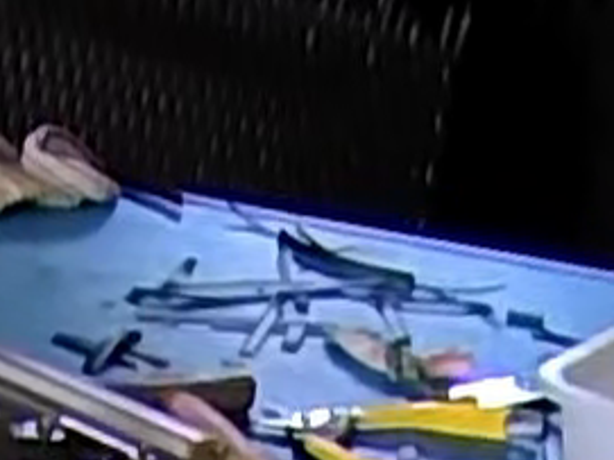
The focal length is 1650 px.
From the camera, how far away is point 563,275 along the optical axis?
1150 millimetres

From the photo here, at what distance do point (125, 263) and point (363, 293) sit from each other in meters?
0.150

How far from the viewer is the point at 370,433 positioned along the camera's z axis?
795 mm

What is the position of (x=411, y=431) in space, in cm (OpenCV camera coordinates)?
(5.1, 9.8, 80.0)

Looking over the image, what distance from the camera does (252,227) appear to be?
44.30 inches

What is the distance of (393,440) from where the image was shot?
787 mm

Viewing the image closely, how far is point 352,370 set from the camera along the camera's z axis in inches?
35.21

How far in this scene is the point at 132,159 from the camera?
1.951 m

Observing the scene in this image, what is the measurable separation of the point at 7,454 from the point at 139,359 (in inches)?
9.39

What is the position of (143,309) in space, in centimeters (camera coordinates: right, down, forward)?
(-9.3, 4.6, 95.4)

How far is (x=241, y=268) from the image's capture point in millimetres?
1039

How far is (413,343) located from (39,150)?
1.146 feet

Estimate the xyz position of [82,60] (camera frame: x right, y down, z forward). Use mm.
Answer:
(-248, -188, 1850)

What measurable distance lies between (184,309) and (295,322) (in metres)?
0.065

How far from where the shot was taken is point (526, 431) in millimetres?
808

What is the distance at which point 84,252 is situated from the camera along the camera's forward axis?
1063mm
